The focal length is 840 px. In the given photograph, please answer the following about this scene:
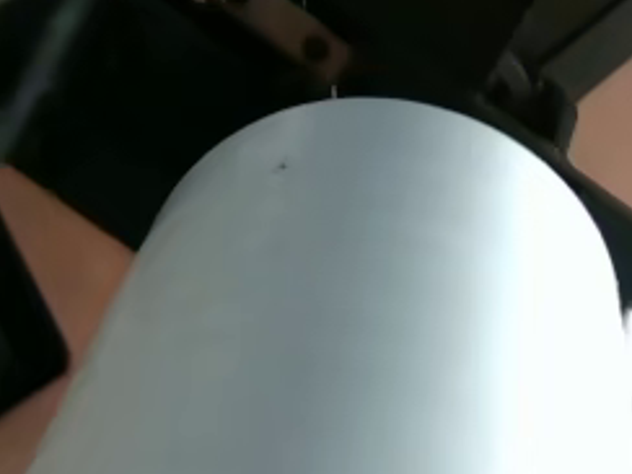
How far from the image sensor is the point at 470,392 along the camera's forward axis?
7.7 cm

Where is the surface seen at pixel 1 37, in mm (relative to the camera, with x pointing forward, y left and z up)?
(146, 55, 35)

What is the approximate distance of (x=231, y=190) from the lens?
10.1 cm

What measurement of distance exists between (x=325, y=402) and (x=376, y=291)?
15mm

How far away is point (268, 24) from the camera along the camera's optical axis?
168 millimetres

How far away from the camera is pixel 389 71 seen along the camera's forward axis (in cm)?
15.8

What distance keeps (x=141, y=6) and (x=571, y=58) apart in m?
0.13

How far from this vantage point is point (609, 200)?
0.15 metres

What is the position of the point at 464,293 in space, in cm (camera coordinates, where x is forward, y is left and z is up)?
(8.7, -1.5, -0.6)

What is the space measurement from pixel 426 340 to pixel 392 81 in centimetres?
8.7

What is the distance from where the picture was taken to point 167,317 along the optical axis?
87 millimetres

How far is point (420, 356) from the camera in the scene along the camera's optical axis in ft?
0.26

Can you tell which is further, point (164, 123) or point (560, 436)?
point (164, 123)

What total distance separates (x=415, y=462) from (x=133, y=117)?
0.12m

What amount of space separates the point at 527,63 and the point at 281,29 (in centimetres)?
9.5

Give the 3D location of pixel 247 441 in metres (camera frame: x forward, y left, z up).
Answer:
(0.071, 0.006, -0.017)

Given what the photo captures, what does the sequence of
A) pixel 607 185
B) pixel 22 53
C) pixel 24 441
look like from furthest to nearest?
1. pixel 607 185
2. pixel 24 441
3. pixel 22 53

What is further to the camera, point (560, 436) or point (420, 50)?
point (420, 50)

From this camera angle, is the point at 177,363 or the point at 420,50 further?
the point at 420,50

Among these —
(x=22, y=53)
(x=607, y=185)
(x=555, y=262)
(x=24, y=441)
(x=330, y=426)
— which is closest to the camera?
(x=330, y=426)

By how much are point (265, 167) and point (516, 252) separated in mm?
31

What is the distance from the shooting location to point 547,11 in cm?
22.5

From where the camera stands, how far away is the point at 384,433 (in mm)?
72
